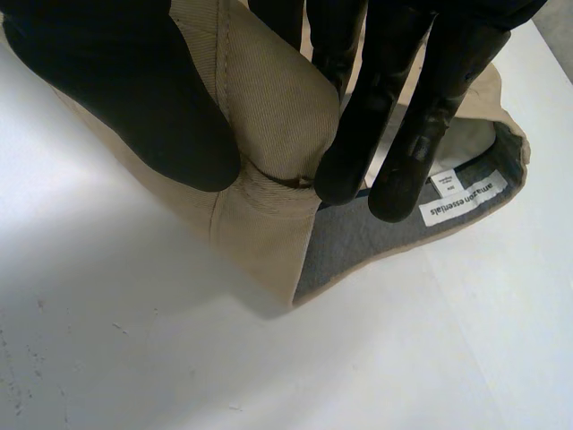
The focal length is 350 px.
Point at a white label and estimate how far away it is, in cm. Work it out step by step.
Pixel: (448, 208)
Endpoints: (423, 218), (505, 180)
Size in the image = sqrt((505 - 423)^2 + (218 - 180)^2) = 90 px
True size: about 7.0 cm
Distance = focal length * true size / size in the image = 350 * 7.0 / 90 = 27.2 cm
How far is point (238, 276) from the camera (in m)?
0.181
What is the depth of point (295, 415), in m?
0.171
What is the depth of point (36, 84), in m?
0.171
